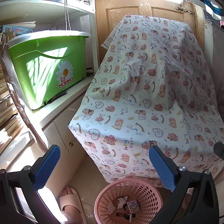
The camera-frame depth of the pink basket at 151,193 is 12.2 inches.
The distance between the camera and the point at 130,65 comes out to 14.9 inches.
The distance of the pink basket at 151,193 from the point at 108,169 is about 8.1 inches.
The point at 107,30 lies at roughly 23.2 inches from the camera.
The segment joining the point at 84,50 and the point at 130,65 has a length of 11.6 inches.
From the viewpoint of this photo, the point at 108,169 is 14.6 inches away.
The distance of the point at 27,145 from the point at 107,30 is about 31.6 inches.
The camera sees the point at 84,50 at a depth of 19.4 inches.
